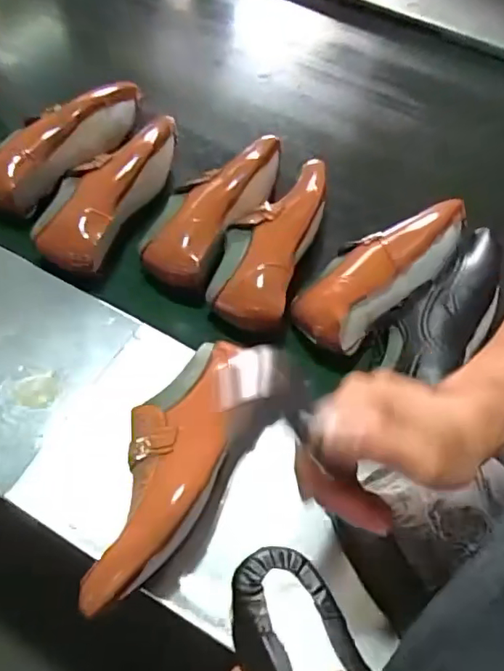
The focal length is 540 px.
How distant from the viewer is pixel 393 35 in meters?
0.95

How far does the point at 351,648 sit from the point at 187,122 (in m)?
0.71

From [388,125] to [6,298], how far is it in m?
0.64

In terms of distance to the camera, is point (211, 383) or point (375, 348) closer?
point (211, 383)

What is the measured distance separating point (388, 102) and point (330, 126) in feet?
0.35

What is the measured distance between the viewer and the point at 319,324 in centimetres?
60.5

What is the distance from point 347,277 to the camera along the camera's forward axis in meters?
0.62

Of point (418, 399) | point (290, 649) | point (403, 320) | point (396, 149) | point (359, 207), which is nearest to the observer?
point (418, 399)

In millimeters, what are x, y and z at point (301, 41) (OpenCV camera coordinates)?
(86, -512, 953)

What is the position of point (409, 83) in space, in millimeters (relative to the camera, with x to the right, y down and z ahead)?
(258, -412, 900)

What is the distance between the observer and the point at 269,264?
0.60 m

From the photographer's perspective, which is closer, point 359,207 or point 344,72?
point 359,207

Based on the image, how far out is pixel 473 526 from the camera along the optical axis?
439 mm

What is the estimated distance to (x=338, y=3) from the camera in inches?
39.08

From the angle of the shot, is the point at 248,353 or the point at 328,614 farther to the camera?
the point at 248,353

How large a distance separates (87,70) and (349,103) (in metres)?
0.48

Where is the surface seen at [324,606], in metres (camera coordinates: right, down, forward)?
(0.052, 0.194, 0.389)

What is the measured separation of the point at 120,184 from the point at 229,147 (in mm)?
212

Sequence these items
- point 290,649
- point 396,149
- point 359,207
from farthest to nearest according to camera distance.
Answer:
point 396,149 > point 359,207 > point 290,649

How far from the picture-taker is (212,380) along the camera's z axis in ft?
1.64

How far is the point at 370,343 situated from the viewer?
0.62 metres

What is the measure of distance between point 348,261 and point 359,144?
0.30 meters

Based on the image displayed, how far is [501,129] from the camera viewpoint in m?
0.88
